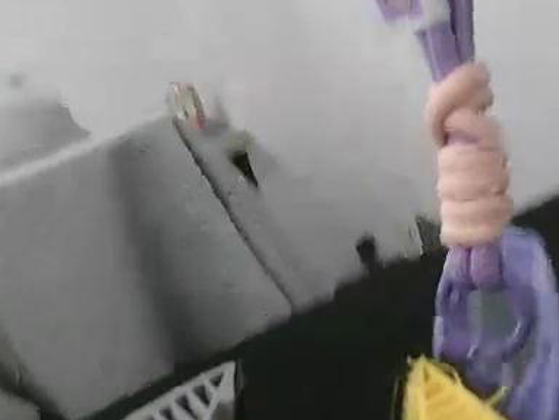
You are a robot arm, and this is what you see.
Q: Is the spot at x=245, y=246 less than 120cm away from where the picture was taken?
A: Yes.
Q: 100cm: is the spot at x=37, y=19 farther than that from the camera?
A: Yes.
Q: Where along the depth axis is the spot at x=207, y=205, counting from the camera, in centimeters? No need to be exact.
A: 74cm.
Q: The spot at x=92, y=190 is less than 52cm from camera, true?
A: No.
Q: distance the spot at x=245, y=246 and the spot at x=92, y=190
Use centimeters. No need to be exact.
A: 18cm.
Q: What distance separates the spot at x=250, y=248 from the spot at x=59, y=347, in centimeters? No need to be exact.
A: 23cm.
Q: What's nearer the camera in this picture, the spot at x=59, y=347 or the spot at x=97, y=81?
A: The spot at x=59, y=347.
